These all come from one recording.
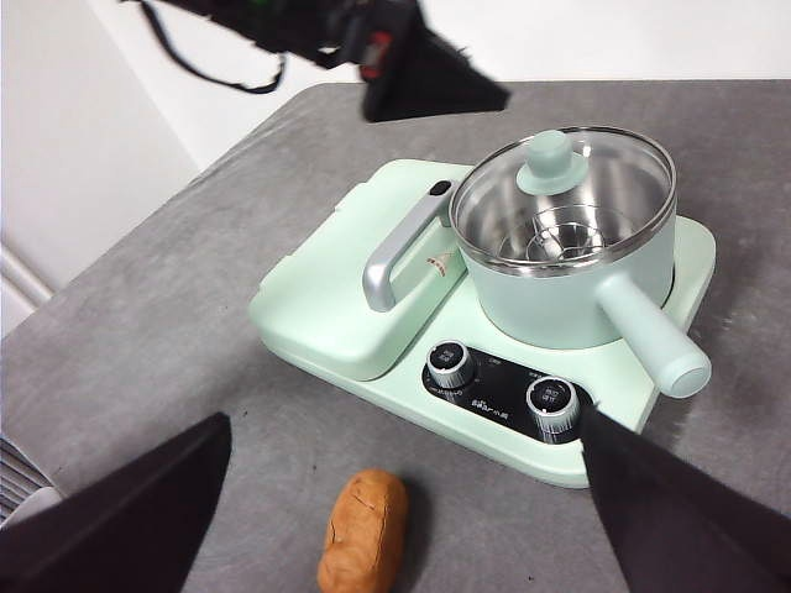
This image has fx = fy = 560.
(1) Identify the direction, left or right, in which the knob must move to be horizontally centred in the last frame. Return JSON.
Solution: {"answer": "left"}
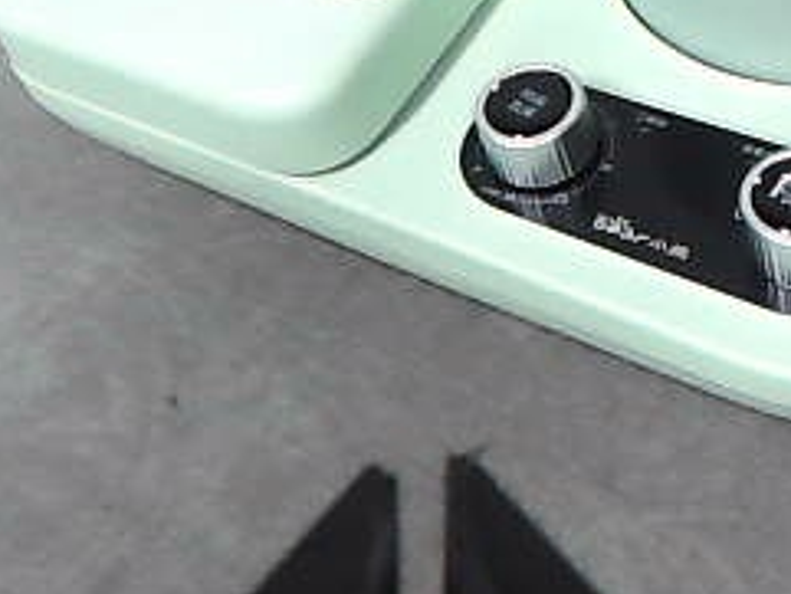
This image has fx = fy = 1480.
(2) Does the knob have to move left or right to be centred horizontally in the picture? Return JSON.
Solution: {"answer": "left"}
